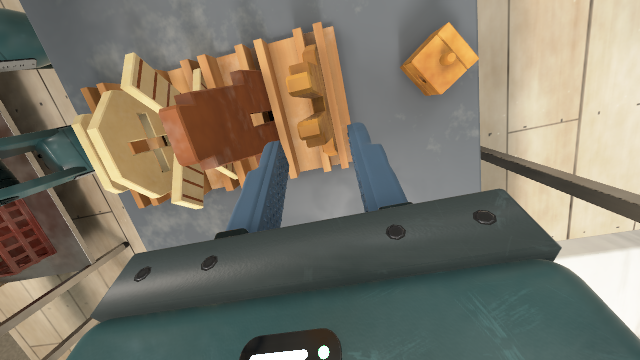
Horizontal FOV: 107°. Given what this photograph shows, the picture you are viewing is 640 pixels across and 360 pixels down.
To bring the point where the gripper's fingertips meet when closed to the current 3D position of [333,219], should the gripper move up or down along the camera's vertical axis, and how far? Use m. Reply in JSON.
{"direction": "down", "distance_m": 0.033}

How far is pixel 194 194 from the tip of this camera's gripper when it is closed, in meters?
0.15

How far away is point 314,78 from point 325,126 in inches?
1.22

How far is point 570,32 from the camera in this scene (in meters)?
0.99

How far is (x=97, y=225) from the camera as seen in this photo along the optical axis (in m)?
1.45

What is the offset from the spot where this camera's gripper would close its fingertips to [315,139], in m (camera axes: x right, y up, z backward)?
(0.000, 0.003, 0.010)

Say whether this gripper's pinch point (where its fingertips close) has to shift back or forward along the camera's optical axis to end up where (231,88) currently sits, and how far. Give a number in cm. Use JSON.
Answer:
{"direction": "forward", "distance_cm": 4.1}

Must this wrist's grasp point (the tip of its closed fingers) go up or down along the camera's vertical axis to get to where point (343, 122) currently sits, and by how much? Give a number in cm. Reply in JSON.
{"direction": "up", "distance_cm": 5.6}

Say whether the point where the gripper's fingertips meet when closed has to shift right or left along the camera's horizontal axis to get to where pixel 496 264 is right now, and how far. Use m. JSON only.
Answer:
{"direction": "right", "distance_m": 0.039}

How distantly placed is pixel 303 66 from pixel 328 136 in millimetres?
55

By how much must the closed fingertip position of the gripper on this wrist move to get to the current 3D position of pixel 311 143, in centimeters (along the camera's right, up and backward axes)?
(-0.3, 0.0, 0.9)

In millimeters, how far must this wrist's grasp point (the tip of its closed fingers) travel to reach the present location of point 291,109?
188

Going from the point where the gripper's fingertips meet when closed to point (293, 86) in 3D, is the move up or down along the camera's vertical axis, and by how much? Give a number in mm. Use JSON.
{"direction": "up", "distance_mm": 24}

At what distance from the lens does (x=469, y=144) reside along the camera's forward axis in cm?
32.8

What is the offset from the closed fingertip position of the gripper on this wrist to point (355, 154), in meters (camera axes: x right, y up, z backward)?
(0.019, -0.009, 0.036)

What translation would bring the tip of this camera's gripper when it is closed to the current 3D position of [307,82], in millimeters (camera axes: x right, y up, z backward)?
(-4, 25, 36)

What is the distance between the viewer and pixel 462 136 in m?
0.33

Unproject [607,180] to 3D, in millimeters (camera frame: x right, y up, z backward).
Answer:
(1412, -2, -1172)

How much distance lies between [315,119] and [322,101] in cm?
10.2

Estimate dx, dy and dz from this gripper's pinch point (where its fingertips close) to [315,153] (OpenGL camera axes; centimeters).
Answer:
(-0.4, 1.6, -18.6)
